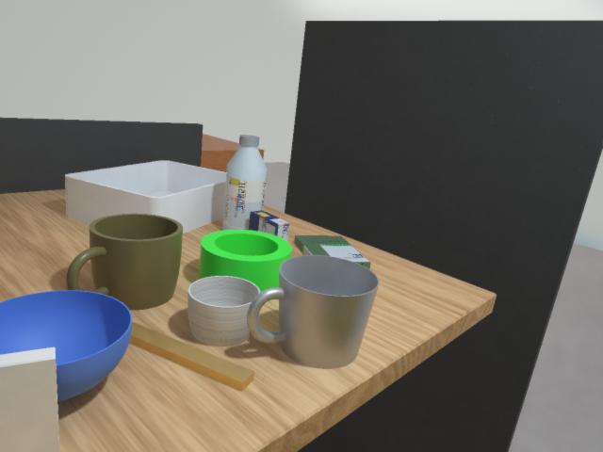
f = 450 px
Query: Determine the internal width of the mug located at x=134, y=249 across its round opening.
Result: 0.081 meters
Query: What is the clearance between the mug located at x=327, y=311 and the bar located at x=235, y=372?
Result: 0.027 meters
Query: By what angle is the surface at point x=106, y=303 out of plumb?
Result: 4°
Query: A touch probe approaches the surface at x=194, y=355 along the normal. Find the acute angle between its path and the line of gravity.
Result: 1°
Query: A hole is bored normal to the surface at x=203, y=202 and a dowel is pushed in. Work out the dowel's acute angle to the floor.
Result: 0°
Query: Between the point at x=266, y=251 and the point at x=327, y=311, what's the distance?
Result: 0.215 meters
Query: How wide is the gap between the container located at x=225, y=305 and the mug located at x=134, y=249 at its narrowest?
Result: 0.039 meters
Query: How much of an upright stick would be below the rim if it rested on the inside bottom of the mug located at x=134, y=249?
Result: 0.074 meters
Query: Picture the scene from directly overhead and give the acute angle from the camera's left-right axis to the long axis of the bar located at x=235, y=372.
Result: 26°
